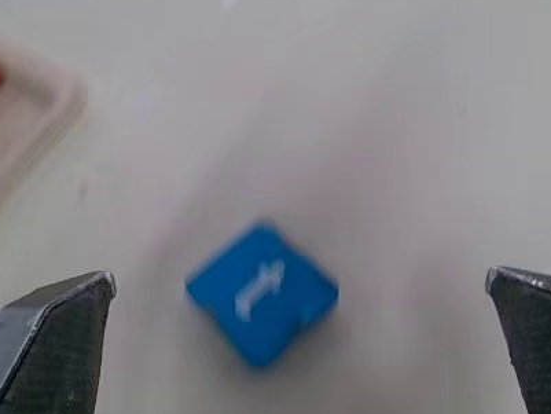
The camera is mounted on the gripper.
Q1. Give me the depth of the spot at (x=46, y=370). I need it in cm. A rough figure will do. Return JSON.
A1. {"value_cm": 7}

Q2. Give me the depth of the spot at (x=190, y=358). I need it in cm. A rough figure will do. Return JSON.
A2. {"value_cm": 13}

Q3. Give me the depth of the spot at (x=8, y=354). I need it in cm. A rough figure will do. Return JSON.
A3. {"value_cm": 6}

Q4. Give me the depth of the spot at (x=334, y=344). I need it in cm. A rough figure will do. Return JSON.
A4. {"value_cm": 13}

Q5. Give me the depth of the spot at (x=276, y=189). I need it in cm. A rough figure will do. Return JSON.
A5. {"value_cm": 15}

Q6. Give me the depth of the spot at (x=40, y=99). I need it in cm. A rough figure will do. Return JSON.
A6. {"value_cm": 17}

Q7. How much distance lies between the spot at (x=46, y=370) and the spot at (x=276, y=189), point to point? I need it in cm. A rough figure will do. Return JSON.
A7. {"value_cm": 9}

Q8. Let me know the depth of the spot at (x=352, y=306). I need it in cm. A rough figure will do. Return JSON.
A8. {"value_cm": 13}

